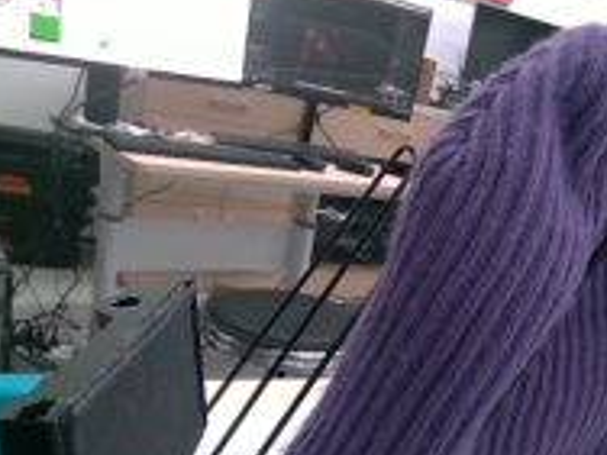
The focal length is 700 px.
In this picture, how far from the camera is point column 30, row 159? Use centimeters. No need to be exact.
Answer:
roughly 268 cm
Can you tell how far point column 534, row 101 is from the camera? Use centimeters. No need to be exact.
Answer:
roughly 18 cm
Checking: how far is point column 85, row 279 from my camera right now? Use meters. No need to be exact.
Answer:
roughly 2.70 m
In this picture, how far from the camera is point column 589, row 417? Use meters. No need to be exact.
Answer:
roughly 0.24 m
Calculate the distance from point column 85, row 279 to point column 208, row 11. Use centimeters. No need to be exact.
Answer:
roughly 130 cm
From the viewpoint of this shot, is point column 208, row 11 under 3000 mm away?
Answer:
yes
